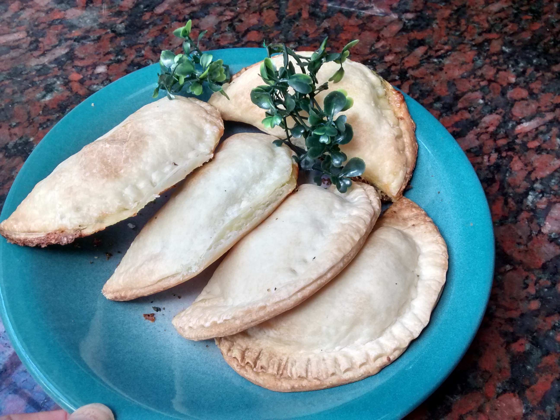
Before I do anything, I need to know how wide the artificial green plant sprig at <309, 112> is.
Edge to edge, the artificial green plant sprig at <309, 112> spans 45 millimeters.

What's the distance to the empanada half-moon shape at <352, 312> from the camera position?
Seen from the camera, the empanada half-moon shape at <352, 312> lies at a depth of 285 millimeters.

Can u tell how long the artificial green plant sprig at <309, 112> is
The physical length of the artificial green plant sprig at <309, 112> comes to roughly 85 millimeters.

